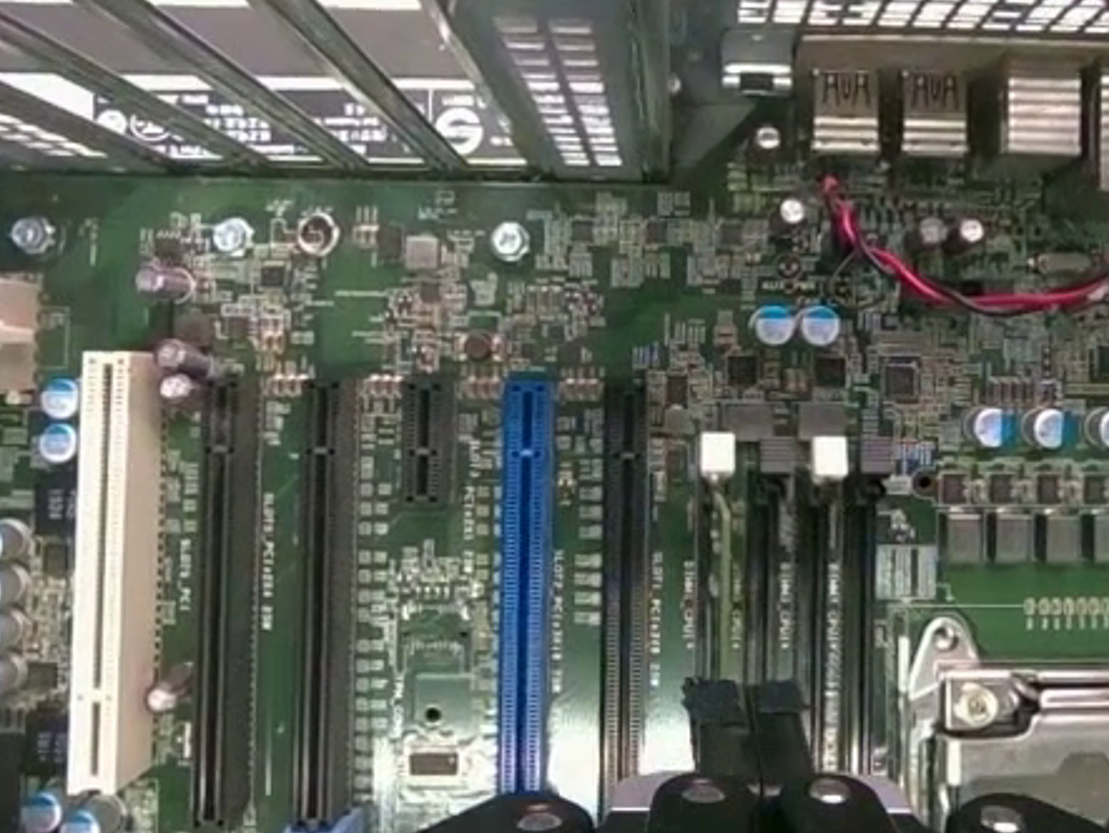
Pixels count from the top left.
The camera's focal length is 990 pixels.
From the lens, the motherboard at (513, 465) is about 20.0cm away.
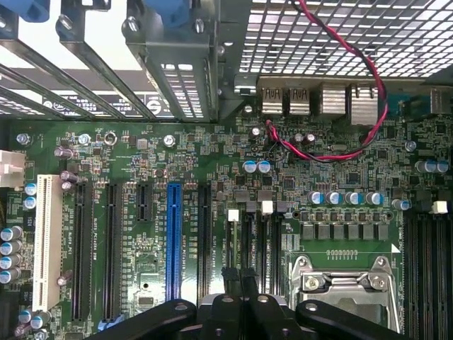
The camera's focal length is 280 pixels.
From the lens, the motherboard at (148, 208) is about 18.8cm away.
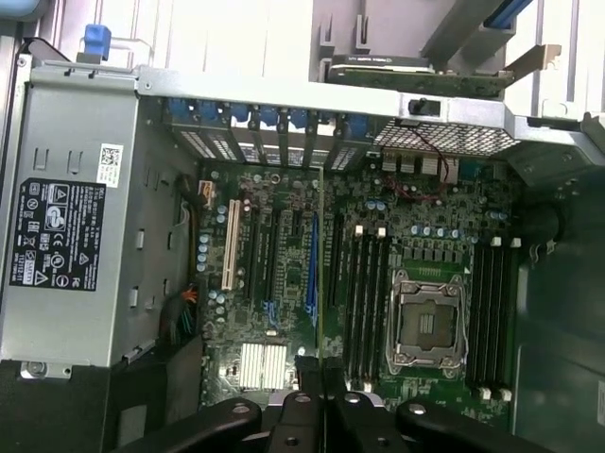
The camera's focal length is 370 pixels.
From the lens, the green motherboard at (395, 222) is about 37.3cm away.
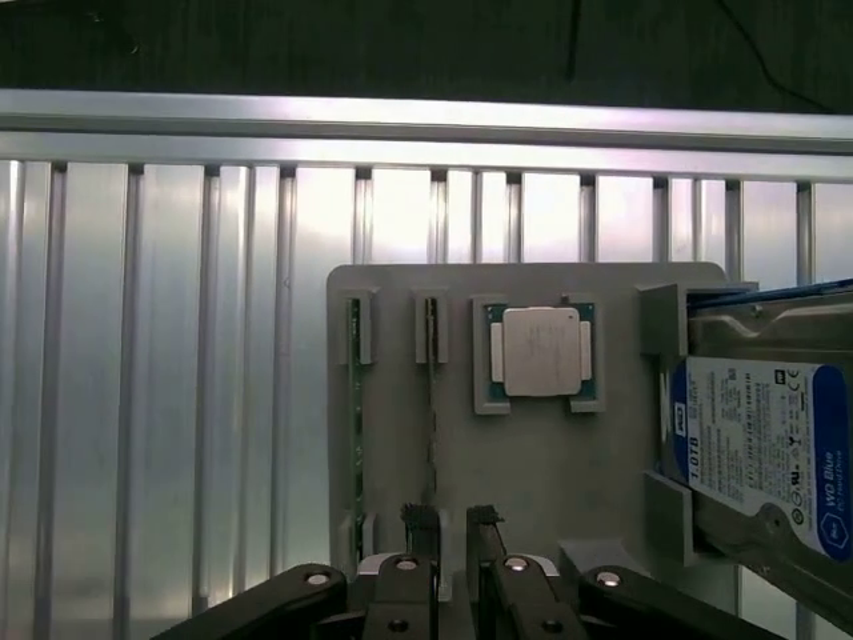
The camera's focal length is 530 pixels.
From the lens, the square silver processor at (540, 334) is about 25.5cm away.
